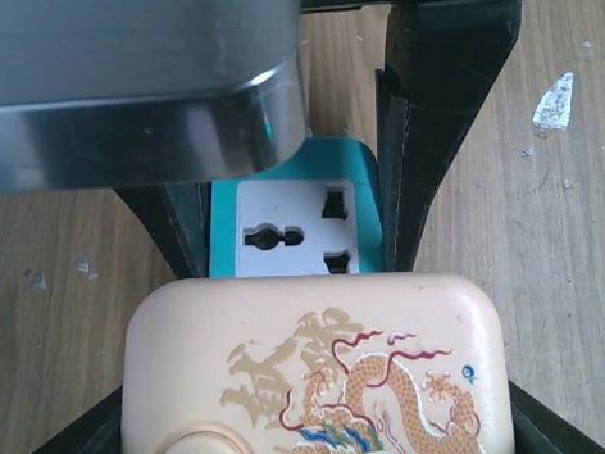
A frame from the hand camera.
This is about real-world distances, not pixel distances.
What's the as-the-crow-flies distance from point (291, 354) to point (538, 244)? approx. 5.2 in
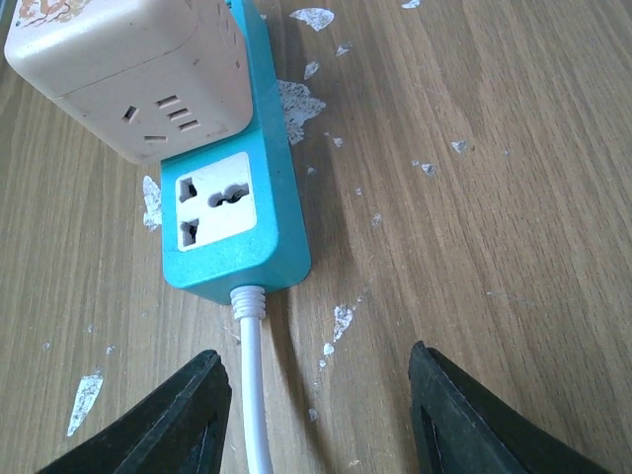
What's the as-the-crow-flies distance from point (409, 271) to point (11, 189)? approx. 10.1 in
